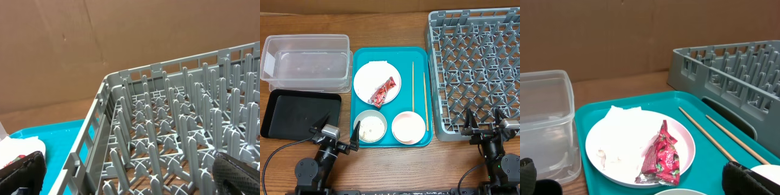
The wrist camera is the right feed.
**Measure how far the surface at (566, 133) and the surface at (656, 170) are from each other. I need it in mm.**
131 mm

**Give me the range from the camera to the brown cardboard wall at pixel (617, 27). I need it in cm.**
57.4 cm

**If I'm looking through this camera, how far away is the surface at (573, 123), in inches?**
10.5 in

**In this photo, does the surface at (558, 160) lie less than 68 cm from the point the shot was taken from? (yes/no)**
yes

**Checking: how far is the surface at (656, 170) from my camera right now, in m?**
0.259 m

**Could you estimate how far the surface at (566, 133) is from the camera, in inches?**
10.1 in

